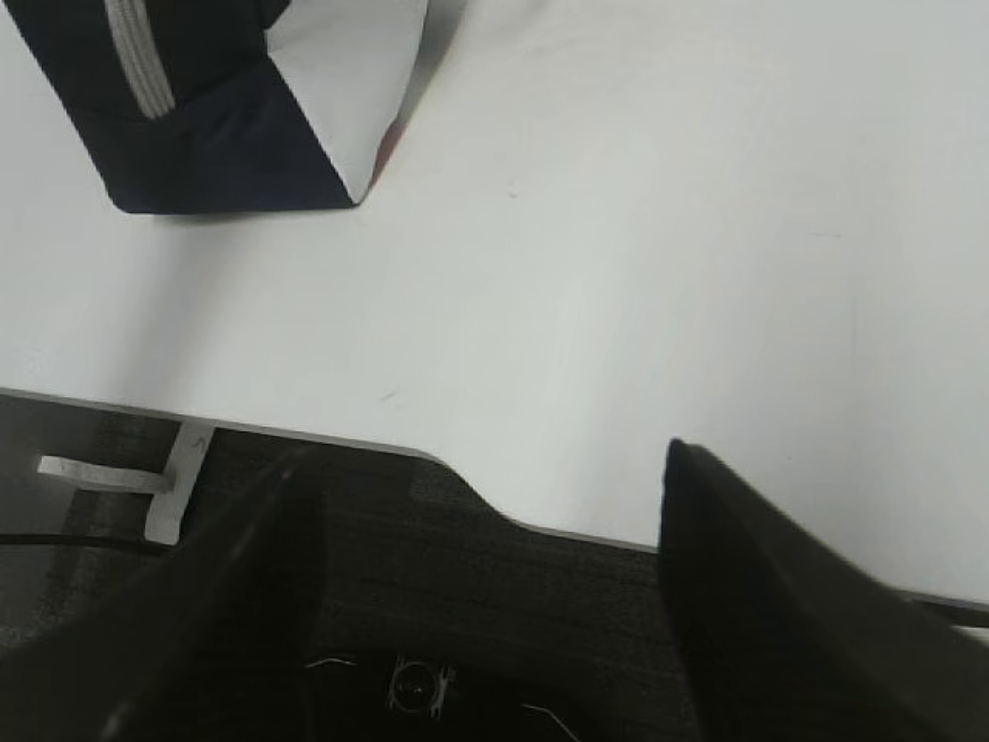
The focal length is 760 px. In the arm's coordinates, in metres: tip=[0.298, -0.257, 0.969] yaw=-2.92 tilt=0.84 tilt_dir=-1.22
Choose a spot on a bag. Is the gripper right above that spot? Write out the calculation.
Bag: pixel (210, 107)
Where the gripper would land: (582, 646)
Offset right in the picture ≈ -0.148 m
Offset up in the picture ≈ 0.220 m
Picture right, in the arm's axes = (cos(yaw), sin(yaw)) = (cos(-2.92), sin(-2.92)) = (-0.976, -0.220)
Picture up, in the arm's axes = (-sin(yaw), cos(yaw)) = (0.220, -0.976)
Move = offset right × picture right + offset up × picture up = -0.148 × (-0.976, -0.220) + 0.220 × (0.220, -0.976) = (0.193, -0.182) m
New position = tip + move = (0.298, -0.257) + (0.193, -0.182) = (0.491, -0.439) m
Length of the move = √(0.193² + (-0.182)²) = 0.265 m
Lined up (within 0.02 m)? 0.265 ≥ 0.02, so no
